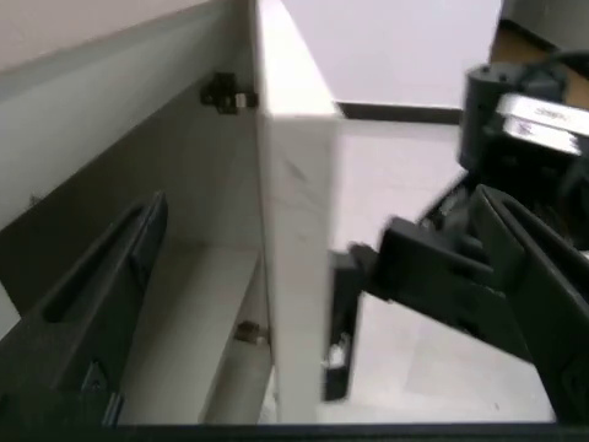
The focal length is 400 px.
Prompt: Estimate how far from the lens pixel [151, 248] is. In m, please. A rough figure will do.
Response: 0.11 m

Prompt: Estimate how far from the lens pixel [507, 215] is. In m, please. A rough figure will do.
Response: 0.11 m

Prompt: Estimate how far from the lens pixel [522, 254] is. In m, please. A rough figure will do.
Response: 0.10 m

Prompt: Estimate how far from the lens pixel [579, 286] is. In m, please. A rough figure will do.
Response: 0.09 m

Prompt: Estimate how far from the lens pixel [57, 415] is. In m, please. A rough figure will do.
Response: 0.06 m

